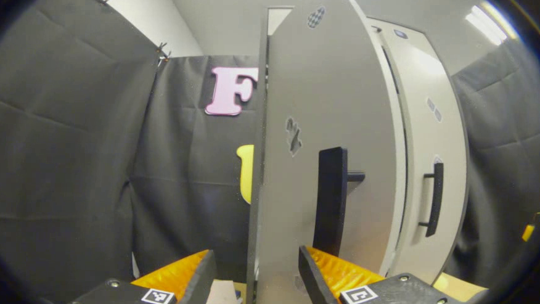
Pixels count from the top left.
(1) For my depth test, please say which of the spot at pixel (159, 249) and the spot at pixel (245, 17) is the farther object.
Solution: The spot at pixel (245, 17), I'd say.
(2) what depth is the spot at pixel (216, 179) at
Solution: The depth is 89.0 cm.
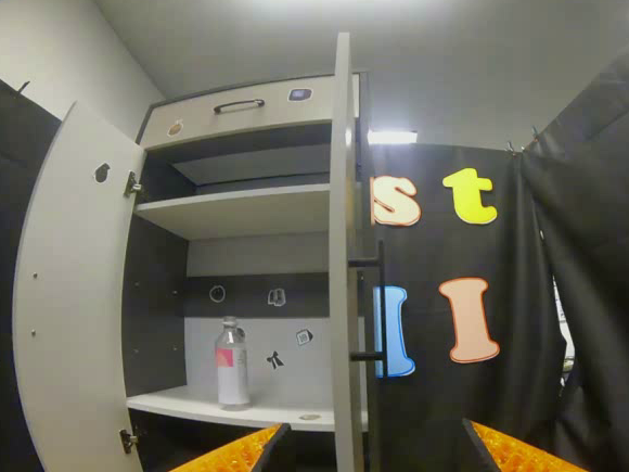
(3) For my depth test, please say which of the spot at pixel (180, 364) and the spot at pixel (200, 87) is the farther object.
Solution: The spot at pixel (200, 87), I'd say.
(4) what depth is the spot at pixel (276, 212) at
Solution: The depth is 69.0 cm.
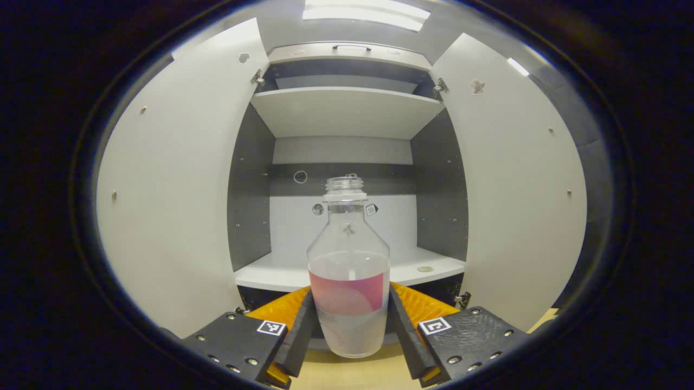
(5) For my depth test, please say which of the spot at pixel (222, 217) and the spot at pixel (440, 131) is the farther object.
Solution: The spot at pixel (440, 131), I'd say.
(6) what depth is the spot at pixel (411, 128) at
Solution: The depth is 52.2 cm.
